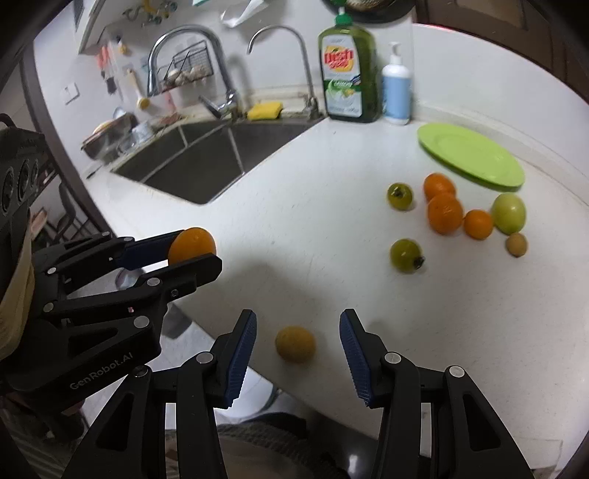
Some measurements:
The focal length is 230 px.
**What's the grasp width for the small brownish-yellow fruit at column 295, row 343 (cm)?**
roughly 2.8 cm

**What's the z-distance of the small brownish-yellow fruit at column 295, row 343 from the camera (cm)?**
roughly 14.5 cm

